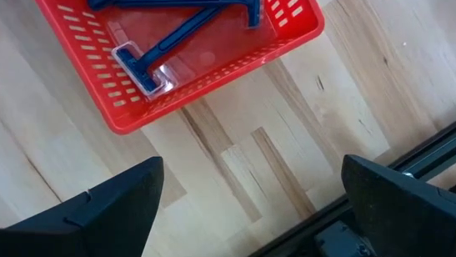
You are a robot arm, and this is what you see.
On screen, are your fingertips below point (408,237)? No.
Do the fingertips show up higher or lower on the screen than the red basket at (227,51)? Lower.
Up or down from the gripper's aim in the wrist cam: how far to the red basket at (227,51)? 3.4 cm up.
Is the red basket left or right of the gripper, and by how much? 1.6 cm to the left.
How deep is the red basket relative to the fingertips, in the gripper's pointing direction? 13.5 cm.
